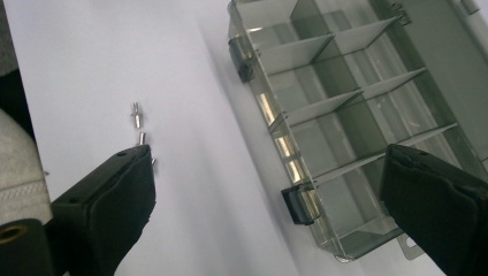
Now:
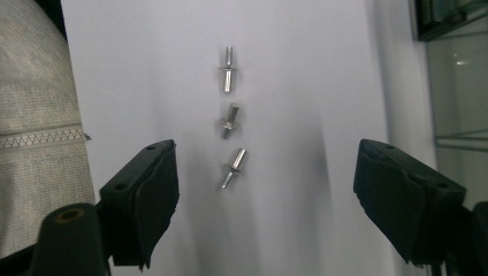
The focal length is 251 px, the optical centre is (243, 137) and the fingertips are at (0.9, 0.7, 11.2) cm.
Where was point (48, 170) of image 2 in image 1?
[10, 219]
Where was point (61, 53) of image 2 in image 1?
[19, 134]
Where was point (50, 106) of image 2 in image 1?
[10, 171]
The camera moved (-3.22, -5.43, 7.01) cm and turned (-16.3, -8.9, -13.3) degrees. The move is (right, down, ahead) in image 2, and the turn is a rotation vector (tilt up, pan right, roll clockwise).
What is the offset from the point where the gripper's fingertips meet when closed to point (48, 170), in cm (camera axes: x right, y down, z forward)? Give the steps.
Match in image 1: (10, 219)
Lens distortion: small
Without the rotation = (10, 219) rotated by (16.3, 8.9, 13.3) degrees = (74, 97)
Disparity in y = 97 − 170 = -73 px
Pixels from centre = 97 − 137 = -40 px
Depth = (focal length × move down − pixels from centre × move ahead) ÷ disparity = (251 × (-5.43) − (-40) × 7.01) ÷ (-73) = (-1362.93 − (-280.4)) ÷ (-73) = -1082.53 ÷ (-73) = 14.8 cm
Right of the camera = (x − centre x) × depth ÷ focal length = (48 − 243) × 14.8 ÷ 251 = -11.5 cm
Down from the camera = (y − centre y) × depth ÷ focal length = (170 − 137) × 14.8 ÷ 251 = 1.9 cm
Offset = (right, down, depth) − fingertips = (-11.5, 1.9, 14.8) − (0.9, 0.7, 11.2) = (-12.4, 1.2, 3.6) cm
Between the fingers? no
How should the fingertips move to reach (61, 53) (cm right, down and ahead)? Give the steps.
Match in image 1: (19, 134)
Lens distortion: small
Without the rotation = (19, 134) rotated by (16.3, 8.9, 13.3) degrees = (82, 20)
Disparity in y = 20 − 53 = -33 px
Pixels from centre = 20 − 137 = -117 px
Depth = (focal length × move down − pixels from centre × move ahead) ÷ disparity = (251 × (-5.43) − (-117) × 7.01) ÷ (-33) = (-1362.93 − (-820.17)) ÷ (-33) = -542.76 ÷ (-33) = 16.4 cm
Right of the camera ≈ -12.0 cm
Down from the camera ≈ -5.6 cm
Offset = (right, down, depth) − fingertips = (-12.0, -5.6, 16.4) − (0.9, 0.7, 11.2) = (-12.9, -6.3, 5.2) cm
Between the fingers? no
